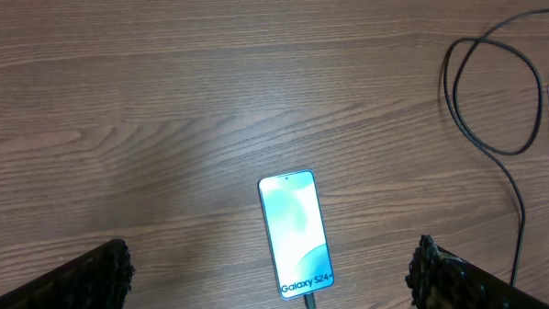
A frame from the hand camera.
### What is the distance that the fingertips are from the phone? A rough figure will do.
30 centimeters away.

